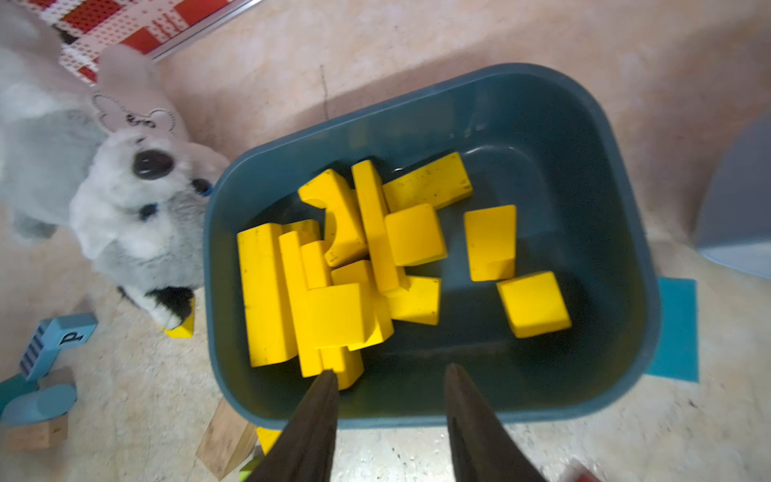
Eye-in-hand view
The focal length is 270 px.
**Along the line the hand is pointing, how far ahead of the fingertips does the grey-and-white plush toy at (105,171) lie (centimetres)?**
10.6

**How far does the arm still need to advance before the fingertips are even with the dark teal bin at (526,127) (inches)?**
4.9

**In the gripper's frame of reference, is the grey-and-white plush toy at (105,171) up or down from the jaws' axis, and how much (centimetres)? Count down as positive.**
-4.6

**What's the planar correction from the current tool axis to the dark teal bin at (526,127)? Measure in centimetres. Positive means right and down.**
(8.8, -6.9)

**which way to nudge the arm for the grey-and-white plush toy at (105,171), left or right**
left

